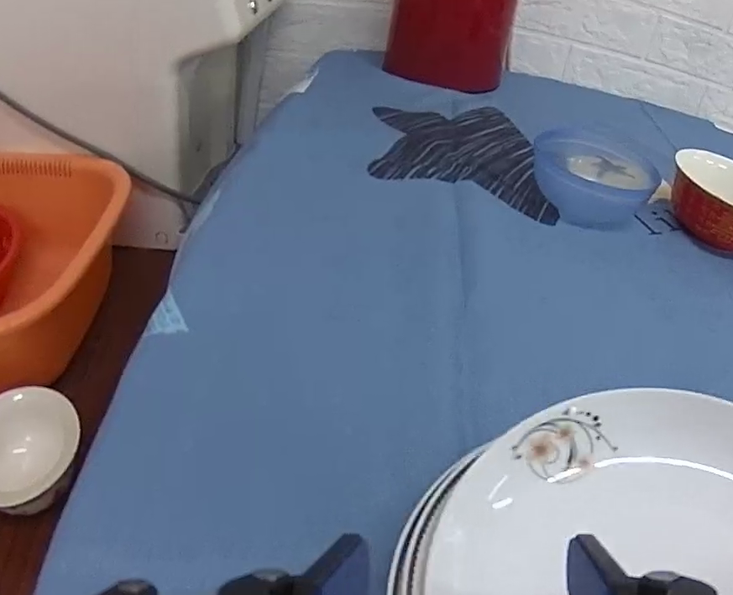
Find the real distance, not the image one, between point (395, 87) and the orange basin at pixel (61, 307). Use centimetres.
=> 39.4 cm.
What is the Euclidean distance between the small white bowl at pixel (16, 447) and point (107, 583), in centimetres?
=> 28.9 cm.
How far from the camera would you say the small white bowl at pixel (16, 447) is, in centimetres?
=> 43.5 cm.
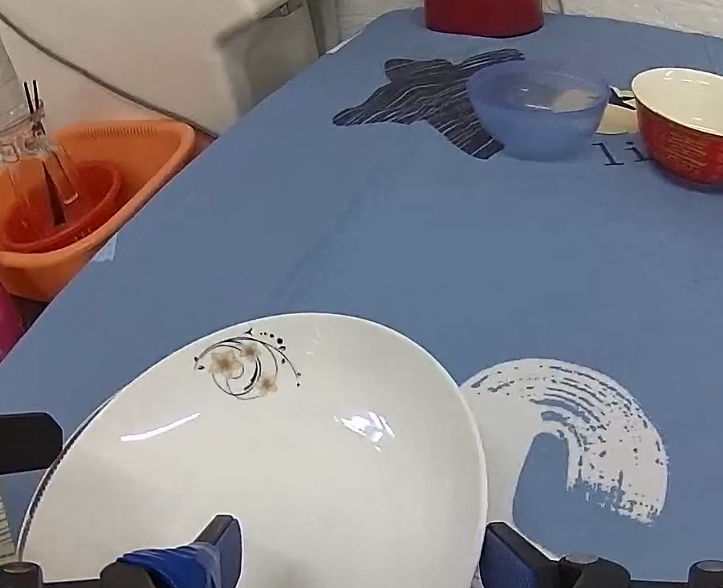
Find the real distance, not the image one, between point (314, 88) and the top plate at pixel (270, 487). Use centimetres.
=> 46.3 cm.
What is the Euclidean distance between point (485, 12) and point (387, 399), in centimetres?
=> 56.8 cm.
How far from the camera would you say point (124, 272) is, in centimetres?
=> 37.8 cm.
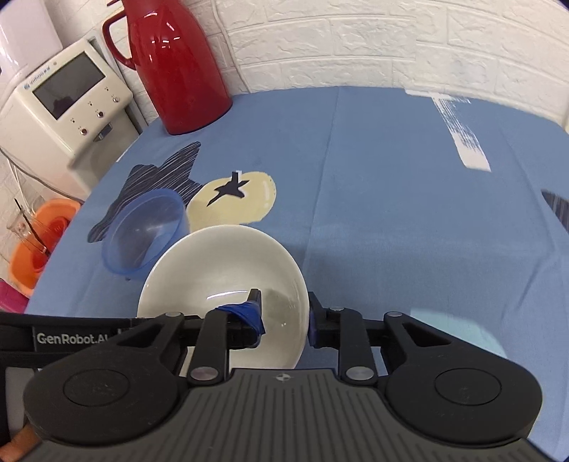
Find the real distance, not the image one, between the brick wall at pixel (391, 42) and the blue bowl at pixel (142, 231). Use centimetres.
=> 45.2 cm.
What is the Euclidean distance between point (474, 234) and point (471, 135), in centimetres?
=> 17.3 cm.
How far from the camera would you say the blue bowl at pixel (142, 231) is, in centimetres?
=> 27.5 cm.
